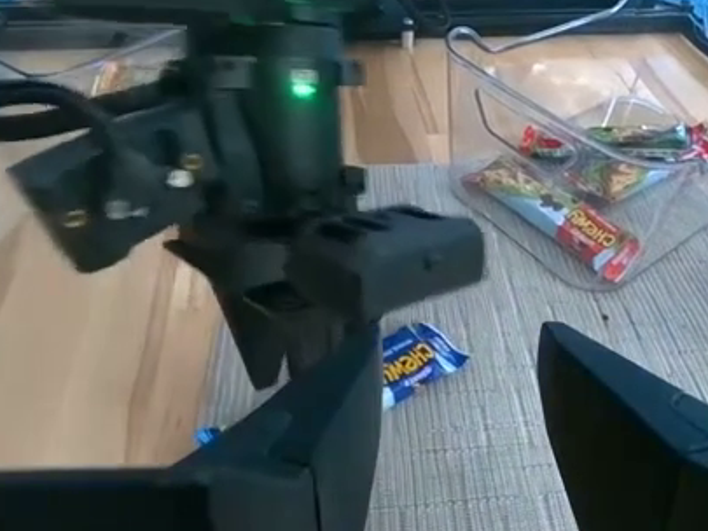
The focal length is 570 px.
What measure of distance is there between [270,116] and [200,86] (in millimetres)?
22

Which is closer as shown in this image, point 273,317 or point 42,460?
point 273,317

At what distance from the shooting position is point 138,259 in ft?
1.186

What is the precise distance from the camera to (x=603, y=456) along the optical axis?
0.073 metres

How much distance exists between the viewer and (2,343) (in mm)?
320

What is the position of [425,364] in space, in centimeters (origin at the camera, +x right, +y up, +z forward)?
(3.8, -5.1, 29.6)

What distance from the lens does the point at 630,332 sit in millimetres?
313

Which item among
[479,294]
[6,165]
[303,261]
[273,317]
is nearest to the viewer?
[303,261]

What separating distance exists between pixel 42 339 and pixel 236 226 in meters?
0.194

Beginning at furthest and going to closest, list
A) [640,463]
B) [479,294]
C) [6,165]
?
[6,165] > [479,294] > [640,463]

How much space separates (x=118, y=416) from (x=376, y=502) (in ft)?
0.434

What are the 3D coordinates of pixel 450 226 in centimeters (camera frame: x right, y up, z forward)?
(2.8, 1.1, 16.4)

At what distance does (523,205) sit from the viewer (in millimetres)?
374

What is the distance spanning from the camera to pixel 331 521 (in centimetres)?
7.2

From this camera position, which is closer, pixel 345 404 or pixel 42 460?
pixel 345 404

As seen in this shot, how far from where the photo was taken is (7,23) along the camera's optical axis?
0.549 metres

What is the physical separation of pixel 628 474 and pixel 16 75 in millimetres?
397

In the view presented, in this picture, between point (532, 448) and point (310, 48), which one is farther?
point (532, 448)

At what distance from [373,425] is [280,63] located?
120mm

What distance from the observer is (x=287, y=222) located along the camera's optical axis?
7.36 inches

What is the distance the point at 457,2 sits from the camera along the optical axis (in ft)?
1.975

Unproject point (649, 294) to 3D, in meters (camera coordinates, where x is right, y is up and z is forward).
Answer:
(0.179, -0.018, 0.332)

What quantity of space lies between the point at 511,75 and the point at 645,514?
1.681 feet
